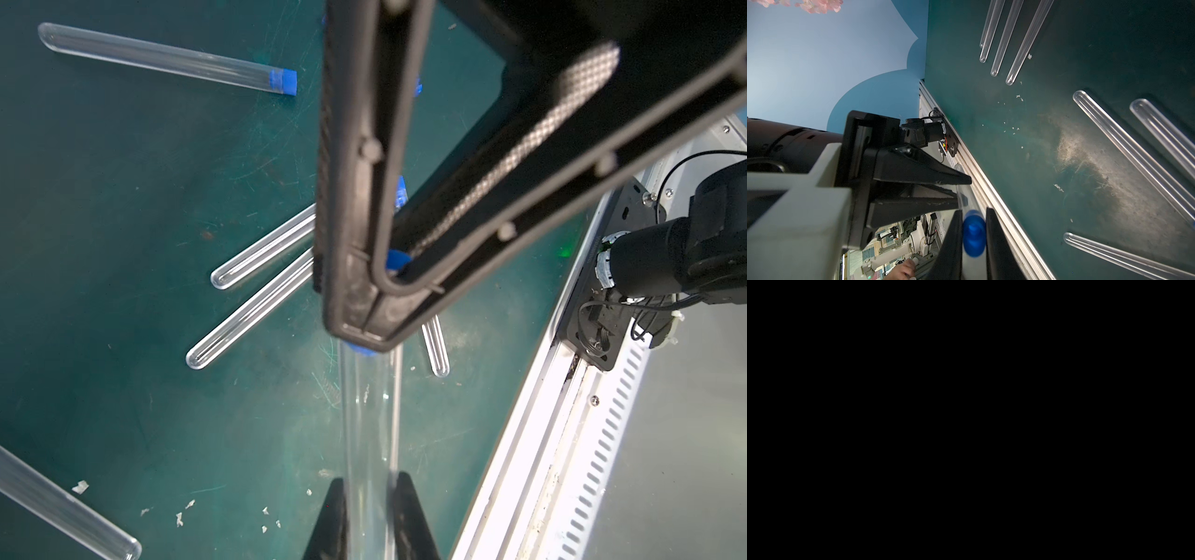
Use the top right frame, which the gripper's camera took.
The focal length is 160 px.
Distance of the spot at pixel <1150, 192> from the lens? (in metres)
0.15 metres
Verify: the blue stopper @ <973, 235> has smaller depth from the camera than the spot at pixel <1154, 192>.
Yes
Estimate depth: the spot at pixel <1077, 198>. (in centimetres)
21 centimetres
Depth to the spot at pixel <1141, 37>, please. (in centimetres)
15 centimetres
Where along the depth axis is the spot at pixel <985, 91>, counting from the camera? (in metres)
0.35 metres
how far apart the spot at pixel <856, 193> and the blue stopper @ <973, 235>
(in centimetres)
9 centimetres
